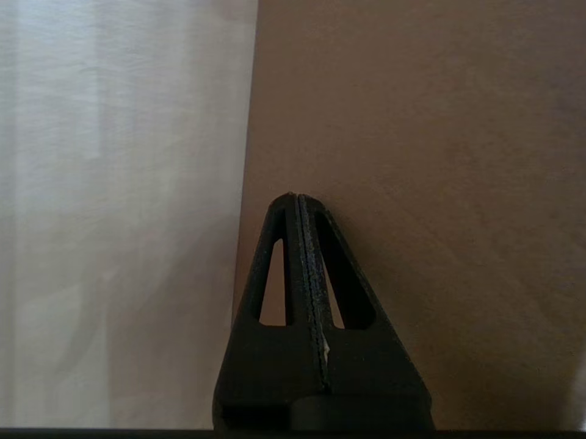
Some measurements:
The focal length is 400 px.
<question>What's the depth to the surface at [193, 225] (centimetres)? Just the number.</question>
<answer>15.0</answer>
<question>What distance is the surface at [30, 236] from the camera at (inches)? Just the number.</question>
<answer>4.5</answer>
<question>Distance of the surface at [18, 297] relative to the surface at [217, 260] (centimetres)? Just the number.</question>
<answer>7.0</answer>
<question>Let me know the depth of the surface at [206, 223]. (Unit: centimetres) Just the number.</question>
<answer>15.3</answer>
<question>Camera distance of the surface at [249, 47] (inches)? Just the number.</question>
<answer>5.8</answer>
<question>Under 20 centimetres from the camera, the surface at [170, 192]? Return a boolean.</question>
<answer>true</answer>
